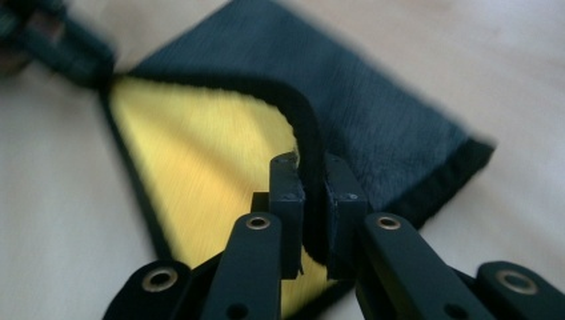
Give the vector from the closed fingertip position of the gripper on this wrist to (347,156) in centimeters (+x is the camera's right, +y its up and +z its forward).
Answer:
(2.3, 0.8, 2.8)

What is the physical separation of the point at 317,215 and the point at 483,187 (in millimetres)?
108

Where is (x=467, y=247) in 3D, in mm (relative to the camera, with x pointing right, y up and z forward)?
(83, -39, 129)

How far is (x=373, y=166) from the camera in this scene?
0.132 m

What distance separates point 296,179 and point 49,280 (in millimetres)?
145

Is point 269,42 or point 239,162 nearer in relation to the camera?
point 239,162

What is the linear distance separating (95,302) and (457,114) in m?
0.215

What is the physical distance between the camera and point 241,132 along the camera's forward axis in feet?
0.541

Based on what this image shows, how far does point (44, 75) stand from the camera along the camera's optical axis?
0.239 m

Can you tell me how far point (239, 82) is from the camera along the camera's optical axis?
7.35 inches

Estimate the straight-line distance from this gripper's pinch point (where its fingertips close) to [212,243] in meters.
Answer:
0.049

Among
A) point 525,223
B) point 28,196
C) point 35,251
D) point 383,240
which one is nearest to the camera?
point 383,240

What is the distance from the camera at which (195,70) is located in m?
0.203

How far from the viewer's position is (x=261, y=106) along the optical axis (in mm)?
172

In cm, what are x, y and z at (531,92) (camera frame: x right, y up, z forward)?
(14.7, 4.0, 17.0)

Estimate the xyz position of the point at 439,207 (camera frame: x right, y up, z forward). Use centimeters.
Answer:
(6.6, -2.0, 12.2)

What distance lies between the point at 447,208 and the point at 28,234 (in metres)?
0.221

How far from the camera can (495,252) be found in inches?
4.99

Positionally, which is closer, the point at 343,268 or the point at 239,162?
the point at 343,268

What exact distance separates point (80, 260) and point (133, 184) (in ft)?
0.151

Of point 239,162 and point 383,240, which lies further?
point 239,162

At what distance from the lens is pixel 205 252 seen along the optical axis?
12.1 centimetres

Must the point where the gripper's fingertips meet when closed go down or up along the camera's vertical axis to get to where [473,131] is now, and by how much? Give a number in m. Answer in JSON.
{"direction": "up", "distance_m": 0.022}

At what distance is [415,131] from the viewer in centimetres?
14.6

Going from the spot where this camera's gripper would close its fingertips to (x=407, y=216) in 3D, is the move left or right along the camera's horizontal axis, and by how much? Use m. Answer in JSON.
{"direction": "right", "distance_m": 0.039}

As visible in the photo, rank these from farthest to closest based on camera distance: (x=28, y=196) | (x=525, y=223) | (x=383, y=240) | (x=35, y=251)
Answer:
(x=28, y=196) → (x=35, y=251) → (x=525, y=223) → (x=383, y=240)

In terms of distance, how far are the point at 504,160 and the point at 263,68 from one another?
14.9cm
